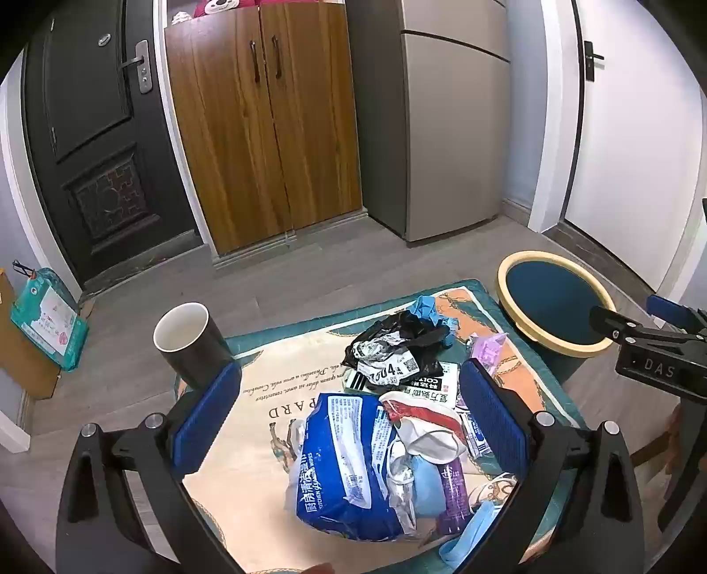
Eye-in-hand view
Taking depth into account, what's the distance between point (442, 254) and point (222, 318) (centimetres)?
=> The distance is about 77.5 cm.
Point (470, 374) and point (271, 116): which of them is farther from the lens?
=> Point (271, 116) is the farther one.
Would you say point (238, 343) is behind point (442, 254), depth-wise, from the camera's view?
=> No
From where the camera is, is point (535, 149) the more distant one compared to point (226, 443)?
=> Yes
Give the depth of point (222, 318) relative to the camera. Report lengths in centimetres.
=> That's 77.7 cm.
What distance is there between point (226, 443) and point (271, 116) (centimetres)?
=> Roughly 85.7 cm.
